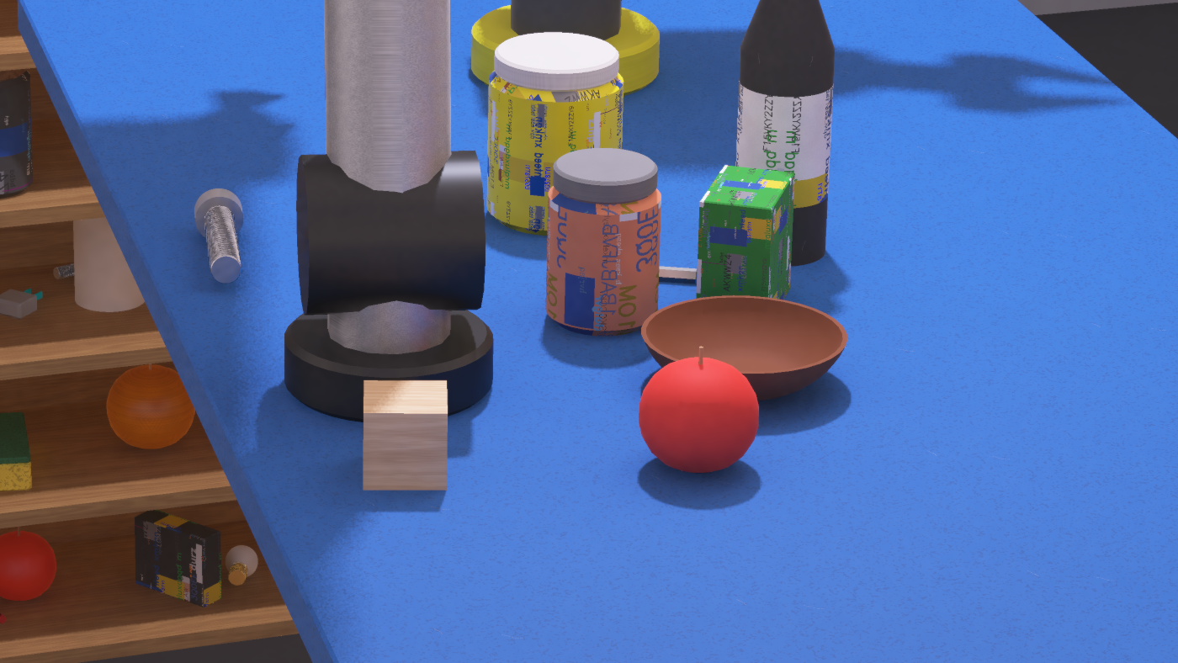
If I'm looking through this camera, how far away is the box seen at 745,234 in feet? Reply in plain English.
The distance from the camera to the box seen at 745,234 is 8.7 feet.
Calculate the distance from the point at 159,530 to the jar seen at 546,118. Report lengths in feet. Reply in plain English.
The Euclidean distance from the point at 159,530 to the jar seen at 546,118 measures 4.6 feet.
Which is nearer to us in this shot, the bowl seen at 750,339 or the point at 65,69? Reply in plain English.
Of the bowl seen at 750,339 and the point at 65,69, the one in front from the camera's view is the bowl seen at 750,339.
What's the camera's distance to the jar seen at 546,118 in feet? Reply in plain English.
The depth of the jar seen at 546,118 is 9.1 feet.
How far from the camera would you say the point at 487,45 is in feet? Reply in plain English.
The point at 487,45 has a depth from the camera of 10.1 feet.
